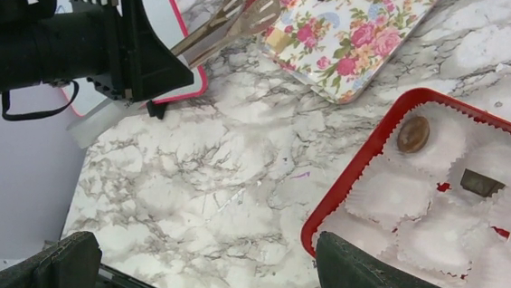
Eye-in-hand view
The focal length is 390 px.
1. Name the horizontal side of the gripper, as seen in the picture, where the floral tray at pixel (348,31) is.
right
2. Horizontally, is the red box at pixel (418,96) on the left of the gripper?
No.
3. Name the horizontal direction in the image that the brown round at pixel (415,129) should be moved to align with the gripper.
left
